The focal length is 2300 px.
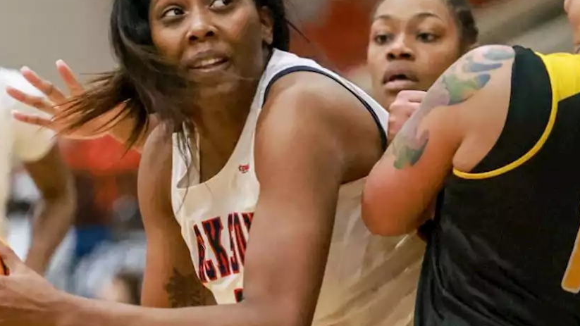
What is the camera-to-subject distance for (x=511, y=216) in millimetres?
4071

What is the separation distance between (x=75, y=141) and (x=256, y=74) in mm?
10607

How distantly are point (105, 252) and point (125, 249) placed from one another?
0.49 feet

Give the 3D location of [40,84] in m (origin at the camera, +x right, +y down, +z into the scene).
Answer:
(-0.64, -0.20, 5.89)

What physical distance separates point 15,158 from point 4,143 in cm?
32

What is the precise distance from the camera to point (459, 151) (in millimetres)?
4073

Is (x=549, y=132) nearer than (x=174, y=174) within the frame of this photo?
Yes

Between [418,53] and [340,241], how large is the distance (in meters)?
1.08

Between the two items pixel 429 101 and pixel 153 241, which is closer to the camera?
pixel 429 101

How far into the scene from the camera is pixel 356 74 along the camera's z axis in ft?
47.5

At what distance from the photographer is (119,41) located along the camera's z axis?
5023 millimetres

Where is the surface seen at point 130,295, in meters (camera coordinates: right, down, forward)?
(-0.83, 0.69, 11.91)

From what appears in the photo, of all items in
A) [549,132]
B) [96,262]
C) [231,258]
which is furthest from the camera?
[96,262]

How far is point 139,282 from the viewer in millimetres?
12155

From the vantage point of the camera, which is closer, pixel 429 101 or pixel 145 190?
pixel 429 101

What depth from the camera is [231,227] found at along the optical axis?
495cm

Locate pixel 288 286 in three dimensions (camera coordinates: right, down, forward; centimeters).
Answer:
(0, 23, 430)

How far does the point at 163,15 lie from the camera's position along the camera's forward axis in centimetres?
485

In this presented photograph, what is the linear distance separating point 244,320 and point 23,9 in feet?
44.3

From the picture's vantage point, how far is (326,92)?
182 inches

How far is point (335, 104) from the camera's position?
15.1 ft

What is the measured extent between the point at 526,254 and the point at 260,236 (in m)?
0.56

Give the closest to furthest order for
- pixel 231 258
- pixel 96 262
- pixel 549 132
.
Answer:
pixel 549 132 → pixel 231 258 → pixel 96 262
